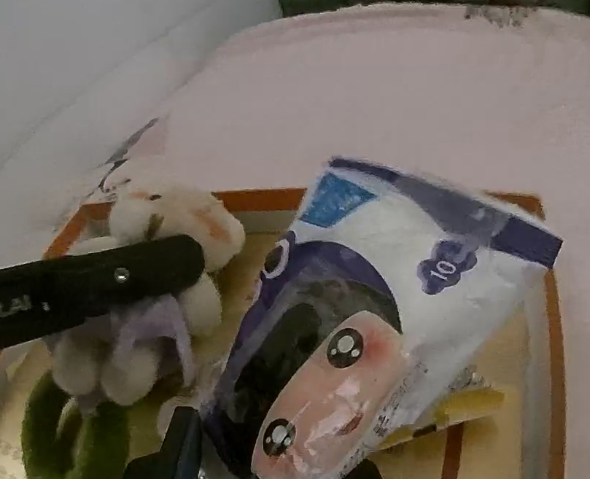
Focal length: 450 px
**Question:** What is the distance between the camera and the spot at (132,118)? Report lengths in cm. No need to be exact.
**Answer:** 52 centimeters.

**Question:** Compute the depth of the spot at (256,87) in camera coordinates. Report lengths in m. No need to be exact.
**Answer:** That's 0.46 meters.

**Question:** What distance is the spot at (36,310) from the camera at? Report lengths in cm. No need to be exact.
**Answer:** The spot at (36,310) sits about 9 centimeters away.

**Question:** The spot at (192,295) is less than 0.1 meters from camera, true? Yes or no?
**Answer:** no

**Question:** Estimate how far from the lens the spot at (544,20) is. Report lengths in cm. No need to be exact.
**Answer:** Estimated at 45 centimeters.

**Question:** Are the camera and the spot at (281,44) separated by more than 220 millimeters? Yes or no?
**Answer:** yes

